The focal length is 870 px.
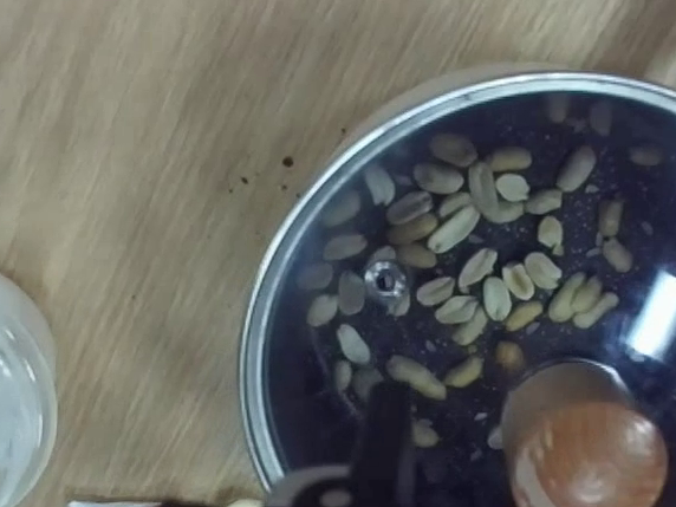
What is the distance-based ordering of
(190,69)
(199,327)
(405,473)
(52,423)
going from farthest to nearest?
(199,327) > (190,69) > (52,423) > (405,473)

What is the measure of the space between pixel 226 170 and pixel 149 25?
0.050 meters

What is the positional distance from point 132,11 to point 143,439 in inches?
5.89

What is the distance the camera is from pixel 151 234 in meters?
0.310

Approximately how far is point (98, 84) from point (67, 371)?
0.102m

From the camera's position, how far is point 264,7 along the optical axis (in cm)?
28.7

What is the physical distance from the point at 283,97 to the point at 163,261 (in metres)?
0.070

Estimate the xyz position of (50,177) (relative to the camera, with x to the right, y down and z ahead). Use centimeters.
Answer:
(-9.2, -2.4, 30.7)

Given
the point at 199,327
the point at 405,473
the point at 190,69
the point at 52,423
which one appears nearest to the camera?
the point at 405,473

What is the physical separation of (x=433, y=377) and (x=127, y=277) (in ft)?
0.435

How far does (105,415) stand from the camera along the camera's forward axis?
33.1cm

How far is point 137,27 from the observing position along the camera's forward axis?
291 mm

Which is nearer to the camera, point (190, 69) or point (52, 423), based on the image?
point (52, 423)

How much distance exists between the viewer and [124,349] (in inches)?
12.72

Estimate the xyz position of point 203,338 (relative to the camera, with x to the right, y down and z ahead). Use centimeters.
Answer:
(-4.6, 3.1, 32.0)

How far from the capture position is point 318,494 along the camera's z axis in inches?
4.52

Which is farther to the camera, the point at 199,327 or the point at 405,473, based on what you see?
the point at 199,327

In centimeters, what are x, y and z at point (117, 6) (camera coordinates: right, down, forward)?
(-6.6, -7.6, 29.0)

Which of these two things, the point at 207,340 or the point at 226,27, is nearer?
the point at 226,27

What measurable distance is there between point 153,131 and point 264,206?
0.137ft

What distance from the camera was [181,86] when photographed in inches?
11.64

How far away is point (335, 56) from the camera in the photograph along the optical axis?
0.949 ft

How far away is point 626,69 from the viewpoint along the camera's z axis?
28.4 cm
